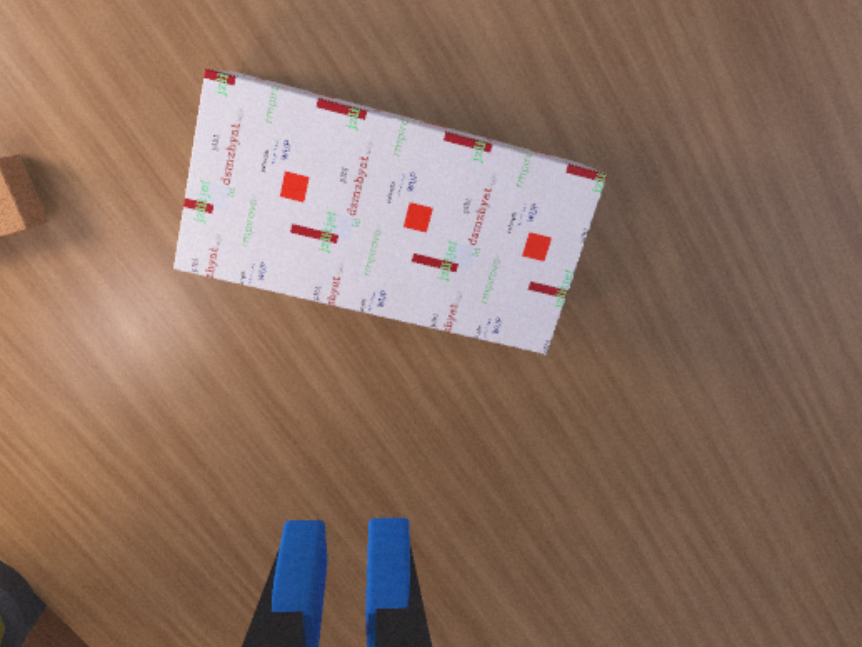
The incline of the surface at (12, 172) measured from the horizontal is 89°.
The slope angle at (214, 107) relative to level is 0°.
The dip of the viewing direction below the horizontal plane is 69°.
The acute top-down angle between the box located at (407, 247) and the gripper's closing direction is 14°.
